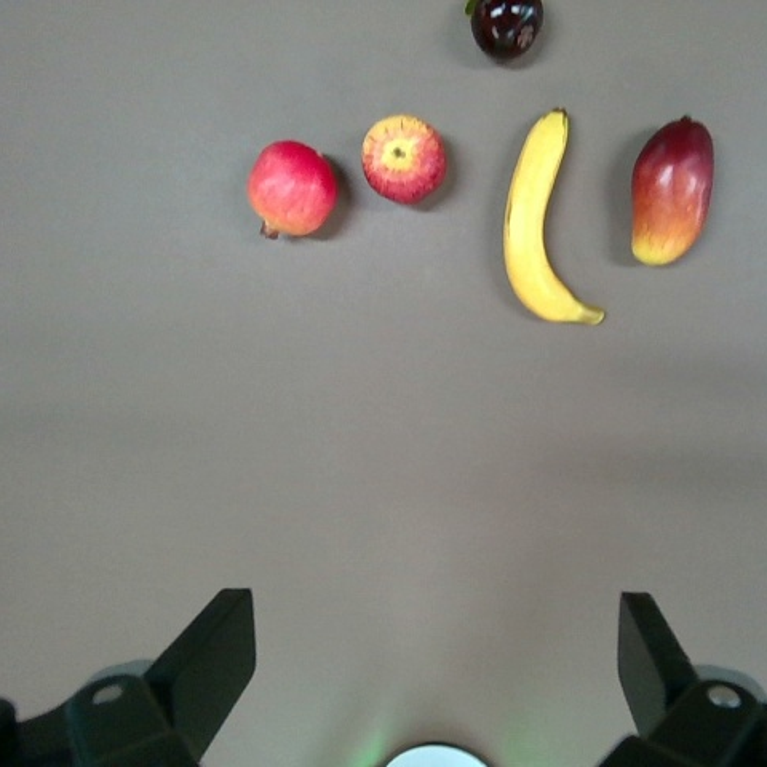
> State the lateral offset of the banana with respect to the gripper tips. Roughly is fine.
Right: 6 cm.
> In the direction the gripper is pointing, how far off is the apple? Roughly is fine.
37 cm.
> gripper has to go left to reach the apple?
Yes.
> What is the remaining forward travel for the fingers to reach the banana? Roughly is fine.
40 cm.
